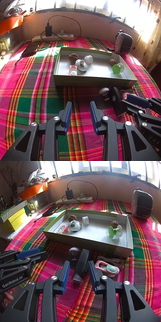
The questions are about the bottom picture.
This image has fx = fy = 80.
How far are the green-and-white spool at pixel (x=115, y=231) and the shallow green-rimmed box at pixel (x=86, y=240) from each other (cm)? Answer: 8.5
How far into the scene is the white mushroom-shaped knob at pixel (x=74, y=251), counting from the camera (cm)? Answer: 16.2
How much distance separates the camera from the shallow green-rimmed box at pixel (x=86, y=240) (cm)? Answer: 16.4
Checking: how far is the green-and-white spool at pixel (x=115, y=231) from my camera right now (cm)? Answer: 18.5
Tell me which of the spot at (x=74, y=280) and the pink-and-mint clip at pixel (x=62, y=229) is more distant from the lens. Answer: pink-and-mint clip at pixel (x=62, y=229)
What's the camera's distance to the white dome toy at pixel (x=75, y=225) (cm)? Answer: 23.3
